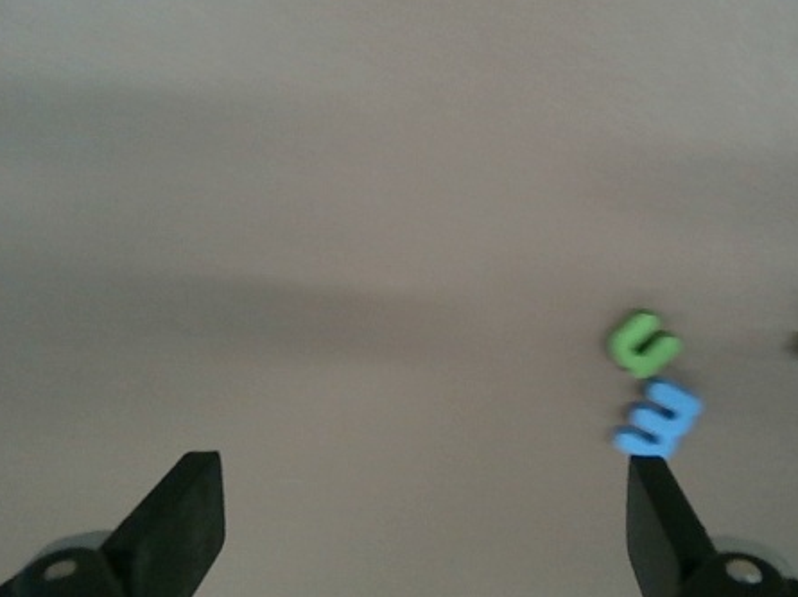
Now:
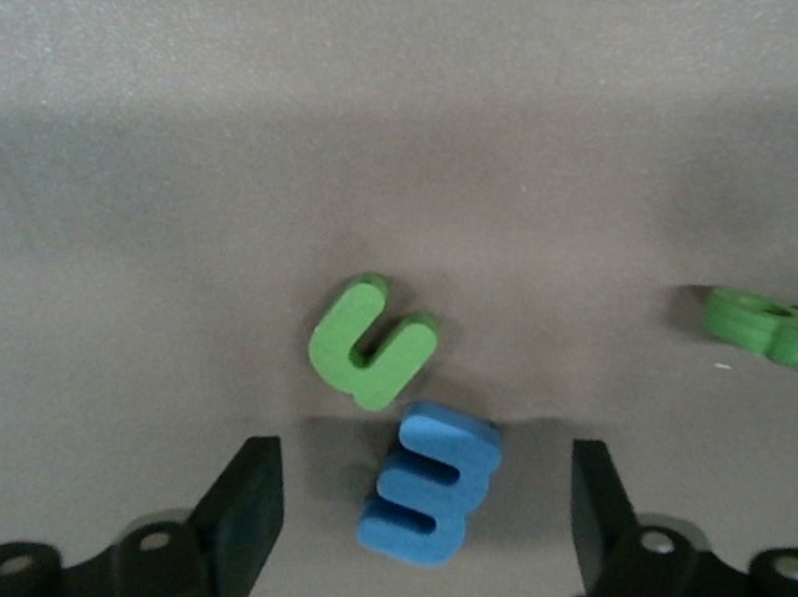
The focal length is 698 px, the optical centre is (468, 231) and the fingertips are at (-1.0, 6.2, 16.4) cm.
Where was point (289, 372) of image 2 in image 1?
[591, 353]
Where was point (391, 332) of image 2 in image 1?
[656, 339]
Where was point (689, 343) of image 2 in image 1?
out of view
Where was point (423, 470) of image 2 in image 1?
[658, 412]
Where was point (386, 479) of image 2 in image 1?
[636, 415]
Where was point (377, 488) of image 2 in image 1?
[629, 419]
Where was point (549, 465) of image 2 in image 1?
[720, 416]
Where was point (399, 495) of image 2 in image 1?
[642, 424]
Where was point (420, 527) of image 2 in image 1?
[649, 442]
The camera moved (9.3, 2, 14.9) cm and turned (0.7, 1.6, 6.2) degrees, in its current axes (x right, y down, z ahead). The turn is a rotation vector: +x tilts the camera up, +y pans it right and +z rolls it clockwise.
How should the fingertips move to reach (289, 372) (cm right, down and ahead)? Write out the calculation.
Match in image 1: (591, 353)
Lens distortion: small
Corrected for the turn = (591, 353) rotated by (-0.7, -1.6, -6.2) degrees = (584, 348)
Disparity in x = 584 − 289 = 295 px
Pixels from centre = 584 − 468 = 116 px
Depth = (focal length × move right − pixels from centre × move ahead) ÷ disparity = (698 × 9.3 − 116 × 14.9) ÷ 295 = (6491.4 − 1728.4) ÷ 295 = 4763 ÷ 295 = 16.1 cm
Right of the camera = (x − centre x) × depth ÷ focal length = (289 − 468) × 16.1 ÷ 698 = -4.1 cm
Down from the camera = (y − centre y) × depth ÷ focal length = (372 − 231) × 16.1 ÷ 698 = 3.3 cm
Offset = (right, down, depth) − fingertips = (-4.1, 3.3, 16.1) − (-1.0, 6.2, 16.4) = (-3.1, -2.9, -0.3) cm
Would the fingertips close on that exact spot? no
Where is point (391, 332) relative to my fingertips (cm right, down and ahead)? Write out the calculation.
Match in image 1: (656, 339)
Lens distortion: small
Corrected for the turn = (656, 339) rotated by (-0.7, -1.6, -6.2) degrees = (647, 327)
Disparity in x = 647 − 391 = 256 px
Pixels from centre = 647 − 468 = 179 px
Depth = (focal length × move right − pixels from centre × move ahead) ÷ disparity = (698 × 9.3 − 179 × 14.9) ÷ 256 = (6491.4 − 2667.1) ÷ 256 = 3824.3 ÷ 256 = 14.9 cm
Right of the camera = (x − centre x) × depth ÷ focal length = (391 − 468) × 14.9 ÷ 698 = -1.6 cm
Down from the camera = (y − centre y) × depth ÷ focal length = (332 − 231) × 14.9 ÷ 698 = 2.2 cm
Offset = (right, down, depth) − fingertips = (-1.6, 2.2, 14.9) − (-1.0, 6.2, 16.4) = (-0.6, -4.0, -1.5) cm
Would the fingertips close on that exact spot? no
